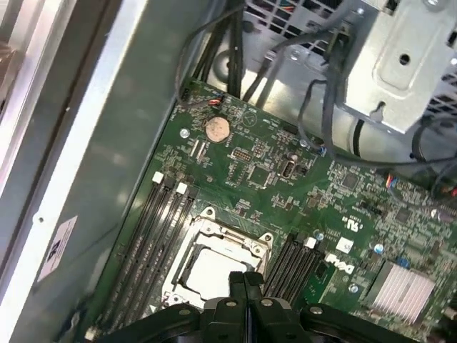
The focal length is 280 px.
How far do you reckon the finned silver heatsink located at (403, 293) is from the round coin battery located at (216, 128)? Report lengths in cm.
Roughly 22.2 cm.

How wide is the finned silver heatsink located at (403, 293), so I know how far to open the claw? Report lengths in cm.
4.9 cm

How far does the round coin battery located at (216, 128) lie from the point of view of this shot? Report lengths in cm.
I'd estimate 23.3 cm.

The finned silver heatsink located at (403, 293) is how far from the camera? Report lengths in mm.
Roughly 251 mm from the viewpoint.

